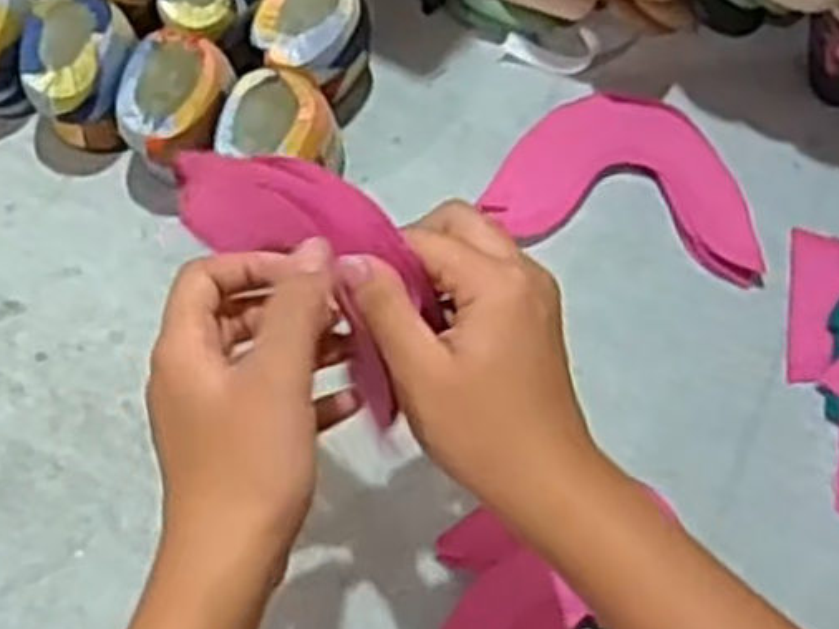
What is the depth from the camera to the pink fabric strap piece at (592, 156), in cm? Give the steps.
Edge pixels: (477, 201), (763, 257)
Actual span parallel to the image plane ≈ 15.2 cm
Apparent span = √((763 - 477)² + (257 - 201)²) = 291 px
Focal length ≈ 1290 px
Distance = focal length × actual span / apparent span = 1290 × 15.2 / 291 = 67.4 cm
